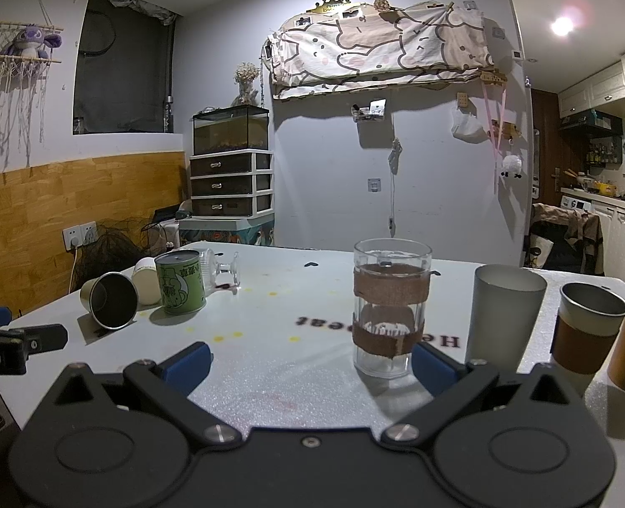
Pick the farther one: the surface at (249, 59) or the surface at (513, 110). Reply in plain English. Comparing the surface at (249, 59) with the surface at (513, 110), the object at greater depth is the surface at (249, 59).
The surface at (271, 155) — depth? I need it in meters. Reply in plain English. The surface at (271, 155) sits 1.36 meters from the camera.
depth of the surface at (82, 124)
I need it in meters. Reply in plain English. Seen from the camera, the surface at (82, 124) lies at a depth of 0.98 meters.
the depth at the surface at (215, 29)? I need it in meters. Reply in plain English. The camera sees the surface at (215, 29) at a depth of 1.31 meters.
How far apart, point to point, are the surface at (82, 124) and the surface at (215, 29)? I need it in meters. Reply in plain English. Straight-line distance, the surface at (82, 124) to the surface at (215, 29): 0.86 meters.
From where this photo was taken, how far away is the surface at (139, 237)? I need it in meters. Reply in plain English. The surface at (139, 237) has a depth from the camera of 1.31 meters.
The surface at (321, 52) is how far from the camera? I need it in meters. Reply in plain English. The estimated depth of the surface at (321, 52) from the camera is 1.14 meters.
